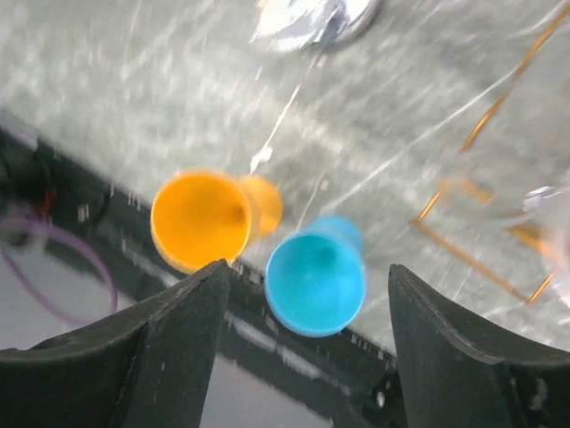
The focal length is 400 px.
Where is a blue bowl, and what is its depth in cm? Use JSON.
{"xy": [315, 272], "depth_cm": 39.7}
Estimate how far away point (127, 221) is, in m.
0.51
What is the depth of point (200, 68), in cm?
47.9
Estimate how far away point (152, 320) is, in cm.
8.8
